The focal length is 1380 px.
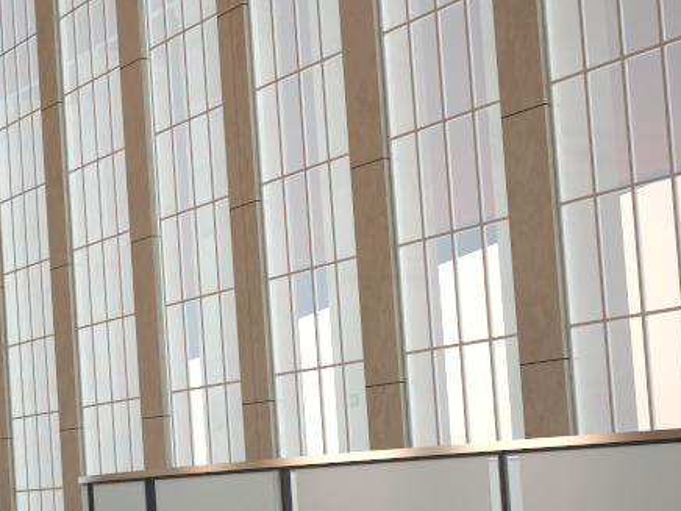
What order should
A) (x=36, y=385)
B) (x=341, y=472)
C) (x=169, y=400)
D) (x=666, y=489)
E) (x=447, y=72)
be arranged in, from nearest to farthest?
(x=666, y=489), (x=341, y=472), (x=447, y=72), (x=169, y=400), (x=36, y=385)

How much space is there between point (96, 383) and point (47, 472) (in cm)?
295

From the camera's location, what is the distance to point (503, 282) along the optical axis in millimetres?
20003

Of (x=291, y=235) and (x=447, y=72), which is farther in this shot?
(x=291, y=235)

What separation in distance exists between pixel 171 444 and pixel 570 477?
1510cm

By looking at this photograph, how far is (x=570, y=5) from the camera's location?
1938 centimetres

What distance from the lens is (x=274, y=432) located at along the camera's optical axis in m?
23.7

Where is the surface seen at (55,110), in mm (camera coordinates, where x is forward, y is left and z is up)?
(29955, 6137, 3105)

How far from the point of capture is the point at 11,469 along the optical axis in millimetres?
31099

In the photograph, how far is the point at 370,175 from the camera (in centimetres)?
2207

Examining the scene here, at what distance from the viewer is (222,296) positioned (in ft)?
82.8

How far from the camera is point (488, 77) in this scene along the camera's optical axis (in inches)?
806

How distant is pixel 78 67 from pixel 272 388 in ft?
31.1

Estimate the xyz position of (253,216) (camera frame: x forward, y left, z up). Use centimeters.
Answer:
(2437, 152, 67)

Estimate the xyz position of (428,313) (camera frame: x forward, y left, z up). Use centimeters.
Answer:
(2108, -133, -89)

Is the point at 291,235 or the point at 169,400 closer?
the point at 291,235

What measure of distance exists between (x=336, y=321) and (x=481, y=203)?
3.64m

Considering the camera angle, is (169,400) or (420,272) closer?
(420,272)

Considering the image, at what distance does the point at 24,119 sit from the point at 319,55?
34.2ft

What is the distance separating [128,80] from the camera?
27.7 metres

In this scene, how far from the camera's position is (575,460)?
40.2 ft

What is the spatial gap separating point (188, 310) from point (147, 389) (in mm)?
1944

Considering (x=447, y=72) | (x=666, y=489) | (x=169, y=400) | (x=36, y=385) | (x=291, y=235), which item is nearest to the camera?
(x=666, y=489)
